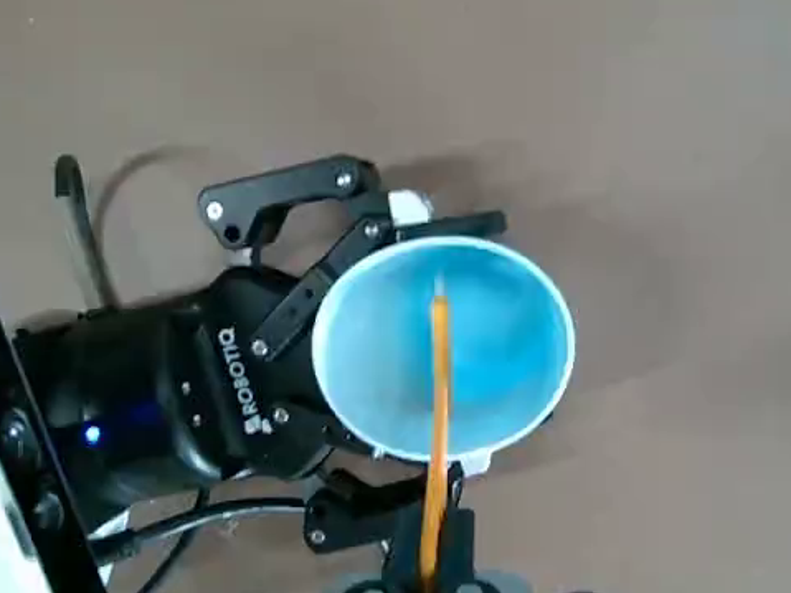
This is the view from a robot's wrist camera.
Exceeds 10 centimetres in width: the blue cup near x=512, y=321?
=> no
